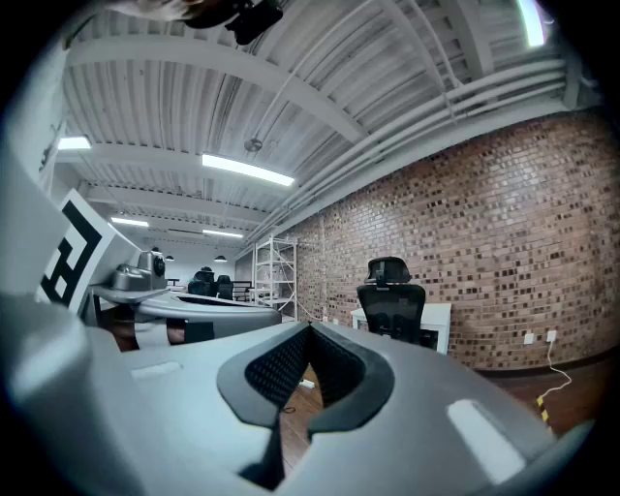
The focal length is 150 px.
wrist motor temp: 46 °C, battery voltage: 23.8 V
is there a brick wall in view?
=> Yes, on the right side.
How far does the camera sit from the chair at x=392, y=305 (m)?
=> about 0.92 m
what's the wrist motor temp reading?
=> 46 °C
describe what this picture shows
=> A fisheye view past gray gripper fingers with black pads into an office-like room with a brick wall, dark chairs, white shelving and long ceiling lights.
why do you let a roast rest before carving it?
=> Resting lets the juices settle back into the meat so less runs out when you cut it.
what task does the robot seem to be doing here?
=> No clear task is visible; the gripper is empty and just pointed out into the room.
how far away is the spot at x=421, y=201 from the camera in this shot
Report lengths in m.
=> about 1.36 m
